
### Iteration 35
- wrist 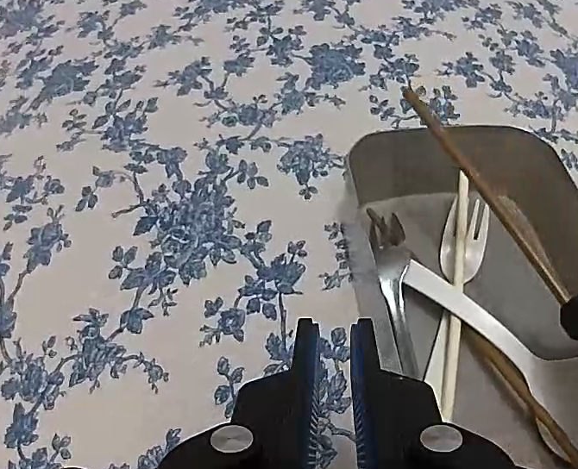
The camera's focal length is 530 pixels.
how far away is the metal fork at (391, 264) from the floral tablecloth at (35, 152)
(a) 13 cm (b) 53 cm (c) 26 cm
c

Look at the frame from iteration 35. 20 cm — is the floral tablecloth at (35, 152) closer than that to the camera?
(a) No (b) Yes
a


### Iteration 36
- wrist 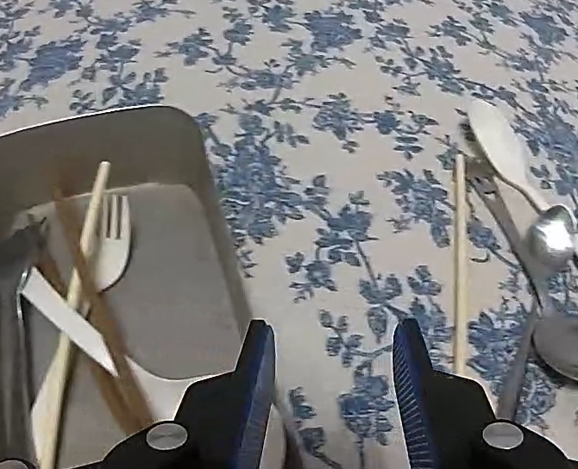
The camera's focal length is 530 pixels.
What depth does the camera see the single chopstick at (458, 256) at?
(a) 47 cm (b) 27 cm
b

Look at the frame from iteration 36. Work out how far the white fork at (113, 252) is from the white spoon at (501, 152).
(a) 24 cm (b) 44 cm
a

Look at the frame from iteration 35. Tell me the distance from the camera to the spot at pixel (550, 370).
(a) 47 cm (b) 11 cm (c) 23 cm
c

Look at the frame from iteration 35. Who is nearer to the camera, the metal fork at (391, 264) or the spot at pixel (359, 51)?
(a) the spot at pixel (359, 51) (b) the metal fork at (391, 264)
b

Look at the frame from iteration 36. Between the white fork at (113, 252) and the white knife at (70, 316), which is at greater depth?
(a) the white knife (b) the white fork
b

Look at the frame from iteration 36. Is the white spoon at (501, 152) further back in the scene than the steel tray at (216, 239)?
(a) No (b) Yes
b

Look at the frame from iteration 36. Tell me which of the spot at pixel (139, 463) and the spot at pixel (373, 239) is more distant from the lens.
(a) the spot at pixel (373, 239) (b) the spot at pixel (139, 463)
a

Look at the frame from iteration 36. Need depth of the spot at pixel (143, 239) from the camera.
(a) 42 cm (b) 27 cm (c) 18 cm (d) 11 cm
b

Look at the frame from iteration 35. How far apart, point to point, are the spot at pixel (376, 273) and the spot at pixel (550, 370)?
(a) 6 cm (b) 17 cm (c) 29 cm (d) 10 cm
d

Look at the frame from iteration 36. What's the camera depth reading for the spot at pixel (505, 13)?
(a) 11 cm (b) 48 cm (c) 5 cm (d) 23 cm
b

